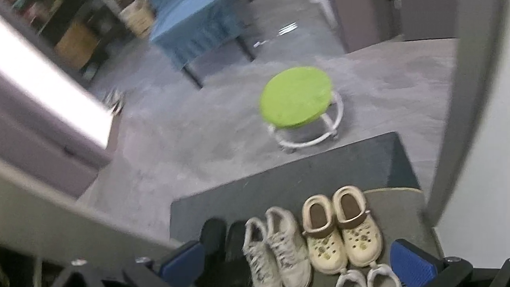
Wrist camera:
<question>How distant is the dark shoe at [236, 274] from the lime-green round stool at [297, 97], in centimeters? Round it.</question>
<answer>62 centimeters</answer>
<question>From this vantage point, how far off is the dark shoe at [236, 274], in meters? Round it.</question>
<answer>0.92 meters</answer>
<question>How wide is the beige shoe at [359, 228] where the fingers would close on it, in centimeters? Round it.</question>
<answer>10 centimeters</answer>
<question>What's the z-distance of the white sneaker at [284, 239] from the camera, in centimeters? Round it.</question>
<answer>88 centimeters</answer>
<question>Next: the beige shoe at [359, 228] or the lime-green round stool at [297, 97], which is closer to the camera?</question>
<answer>the beige shoe</answer>
